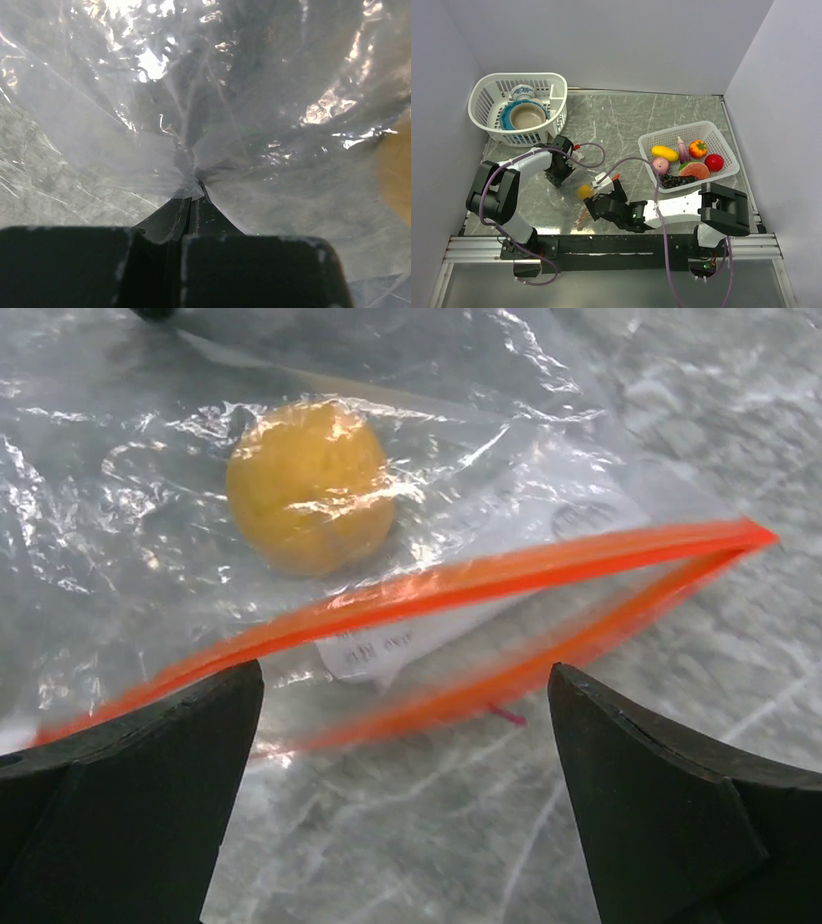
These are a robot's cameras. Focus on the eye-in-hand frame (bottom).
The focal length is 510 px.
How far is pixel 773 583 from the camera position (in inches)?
8.40

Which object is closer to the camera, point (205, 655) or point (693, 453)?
point (205, 655)

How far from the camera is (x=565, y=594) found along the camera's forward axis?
0.210 meters

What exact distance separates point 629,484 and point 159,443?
0.668 feet

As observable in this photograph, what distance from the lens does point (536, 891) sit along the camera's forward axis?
192 mm

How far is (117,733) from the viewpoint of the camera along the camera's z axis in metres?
0.091

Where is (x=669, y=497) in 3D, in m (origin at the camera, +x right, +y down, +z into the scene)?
(0.108, -0.050, 0.218)

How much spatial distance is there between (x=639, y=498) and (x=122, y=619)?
0.223m

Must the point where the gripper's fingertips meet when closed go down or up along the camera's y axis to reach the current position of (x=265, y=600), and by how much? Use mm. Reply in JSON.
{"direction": "up", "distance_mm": 24}

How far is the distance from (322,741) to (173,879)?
100 millimetres

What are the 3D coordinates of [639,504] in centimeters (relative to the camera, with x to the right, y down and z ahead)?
(9.4, -4.7, 21.7)

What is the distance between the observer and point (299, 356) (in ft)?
0.733

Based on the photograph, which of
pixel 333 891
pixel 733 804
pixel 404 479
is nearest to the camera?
pixel 733 804

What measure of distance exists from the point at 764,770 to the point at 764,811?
2.1cm

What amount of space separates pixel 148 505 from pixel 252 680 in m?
0.116

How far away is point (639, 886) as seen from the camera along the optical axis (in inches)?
3.52

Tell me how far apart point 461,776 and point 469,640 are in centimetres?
5.4

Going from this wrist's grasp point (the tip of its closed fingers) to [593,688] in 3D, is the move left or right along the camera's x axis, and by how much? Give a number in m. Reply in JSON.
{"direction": "right", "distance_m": 0.046}

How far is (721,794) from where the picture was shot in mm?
64

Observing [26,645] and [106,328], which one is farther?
[106,328]

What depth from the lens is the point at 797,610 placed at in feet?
0.695

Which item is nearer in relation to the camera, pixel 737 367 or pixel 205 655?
pixel 205 655

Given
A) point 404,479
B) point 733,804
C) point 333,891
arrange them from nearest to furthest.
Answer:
point 733,804 → point 333,891 → point 404,479

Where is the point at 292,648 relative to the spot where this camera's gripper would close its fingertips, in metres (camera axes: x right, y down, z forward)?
(-0.046, -0.004, 0.054)

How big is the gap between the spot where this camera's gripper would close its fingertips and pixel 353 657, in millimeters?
59

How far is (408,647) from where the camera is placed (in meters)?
0.205

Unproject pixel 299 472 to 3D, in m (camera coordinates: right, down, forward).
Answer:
(-0.042, -0.049, 0.175)
